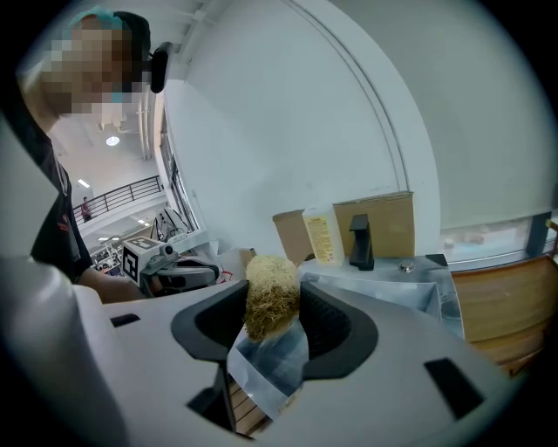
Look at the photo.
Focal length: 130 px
If I'm looking through this camera, how far away is the spot at pixel (323, 114)?
(A) 15.3 inches (B) 25.9 inches
A
Could you check which is nearer to the camera, the spot at pixel (373, 241) or the spot at pixel (347, 307)?
(A) the spot at pixel (347, 307) (B) the spot at pixel (373, 241)
A
the depth at the spot at pixel (384, 228)?
(A) 7.1 inches (B) 10.1 inches (C) 20.0 inches (D) 14.2 inches
D
What is the distance between the spot at pixel (373, 241) and the spot at pixel (384, 228), measured point to point?
(A) 2.4 inches (B) 1.7 inches
A
From the camera, how far is the spot at pixel (209, 203)?
(A) 52.1 inches (B) 28.5 inches (C) 15.6 inches
A
What is the true 3D distance from the spot at pixel (323, 114) to the spot at pixel (347, 307)?
(A) 12.0 inches (B) 21.7 inches
B
How far off is the spot at pixel (193, 196) from whoever took this picture?
(A) 95.7 inches (B) 64.8 inches
B
